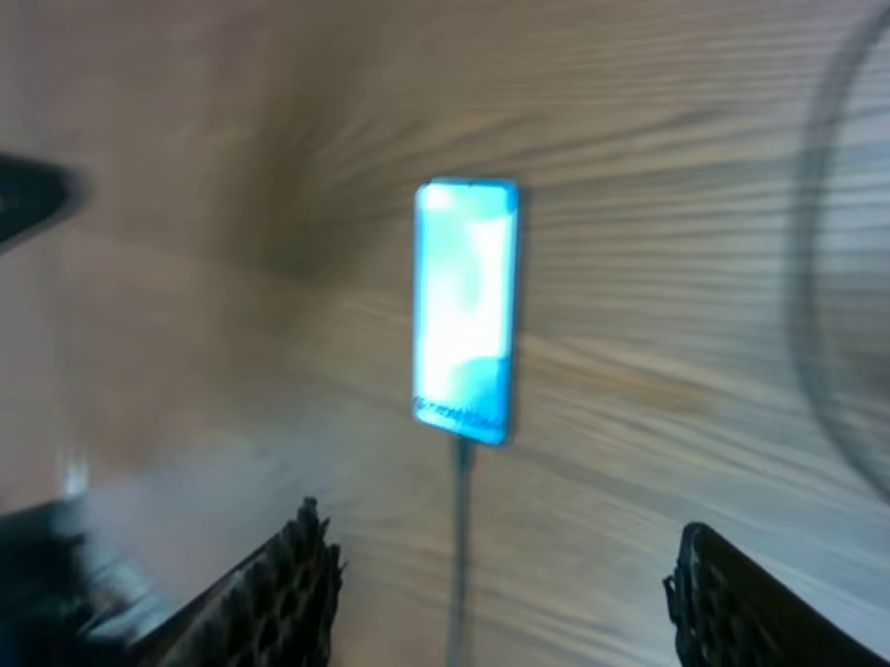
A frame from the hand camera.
The left/right gap between the gripper fingers and the phone located at (466,210) measures 3.2 cm to the left.
Ignoring sideways offset, the phone located at (466,210) is ahead of the fingertips along the gripper's pointing direction by 28.3 cm.
